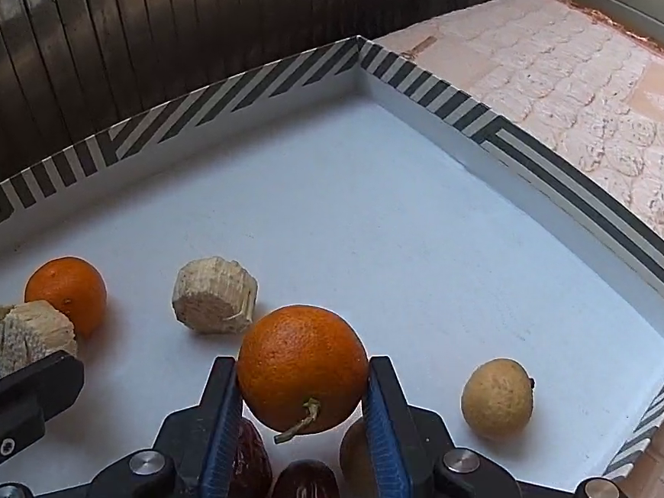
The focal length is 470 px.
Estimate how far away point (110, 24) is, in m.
0.298
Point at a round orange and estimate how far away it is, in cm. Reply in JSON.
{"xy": [302, 369], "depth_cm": 10.2}
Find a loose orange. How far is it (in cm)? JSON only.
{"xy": [67, 292], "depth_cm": 15.0}
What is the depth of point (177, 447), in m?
0.083
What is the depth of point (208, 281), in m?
0.150
